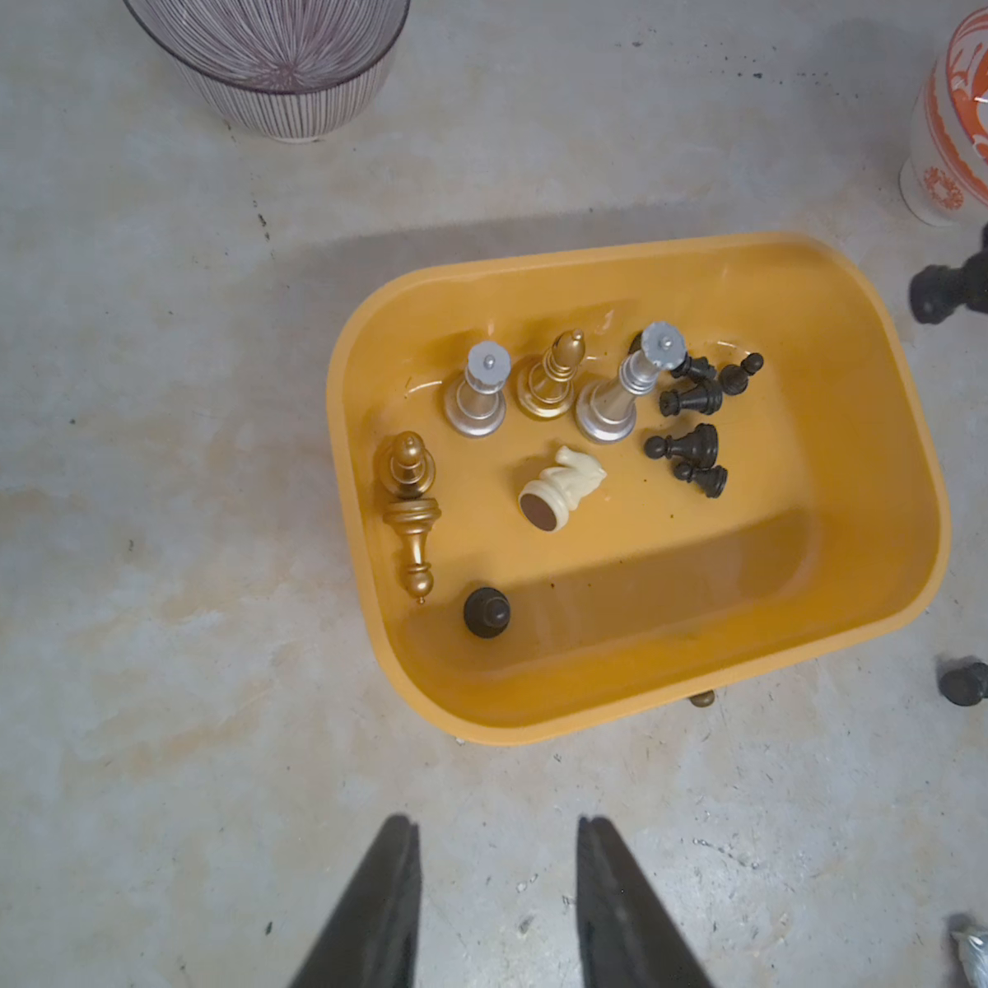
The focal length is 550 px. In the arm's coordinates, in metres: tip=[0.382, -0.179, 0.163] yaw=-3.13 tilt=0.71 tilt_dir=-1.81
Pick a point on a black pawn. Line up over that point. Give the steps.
Black pawn: pixel (691, 447)
Spot straight below the gripper: (407, 720)
Offset right in the image ≈ 0.132 m
Offset up in the image ≈ 0.116 m
Image right, in the arm's axes = (cos(yaw), sin(yaw)) = (cos(-3.13), sin(-3.13)) = (-1.000, -0.012)
Image up, in the arm's axes = (-sin(yaw), cos(yaw)) = (0.012, -1.000)
Move = offset right · image right + offset up · image up = 0.132 · (-1.000, -0.012) + 0.116 · (0.012, -1.000) = (-0.131, -0.118) m
Target = tip + move = (0.382, -0.179) + (-0.131, -0.118) = (0.251, -0.297) m
Length of the move = √((-0.131)² + (-0.118)²) = 0.176 m
Lined up before moving (within 0.02 m)? 0.176 ≥ 0.02, so no
